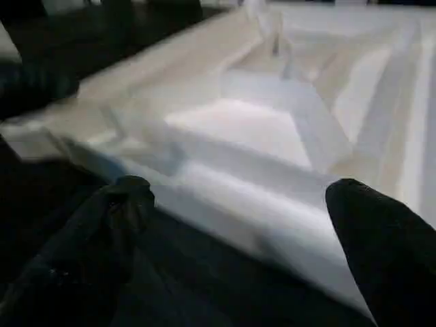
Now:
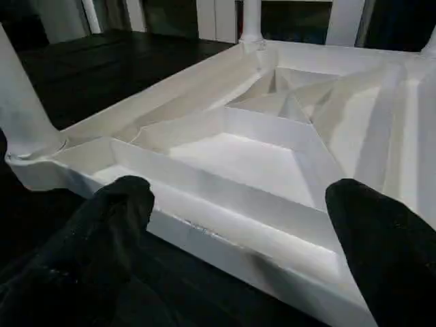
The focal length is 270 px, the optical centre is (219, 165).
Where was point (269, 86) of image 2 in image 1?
[271, 49]
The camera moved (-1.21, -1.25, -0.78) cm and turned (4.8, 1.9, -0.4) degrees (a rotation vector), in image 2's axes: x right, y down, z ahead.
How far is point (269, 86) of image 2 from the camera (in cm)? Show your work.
Same point in image 1: (271, 49)
Lens distortion: small
Corrected for the turn = (271, 49) rotated by (-4.8, -1.9, 0.4) degrees = (261, 76)
Shift in y = 76 − 86 = -10 px
Pixels from centre = 76 − 165 = -89 px
Depth = (focal length × move down − pixels from centre × move ahead) / shift = (270 × (-1.25) − (-89) × (-0.78)) / (-10) = (-337.5 − 69.42) / (-10) = -406.92 / (-10) = 40.7 cm
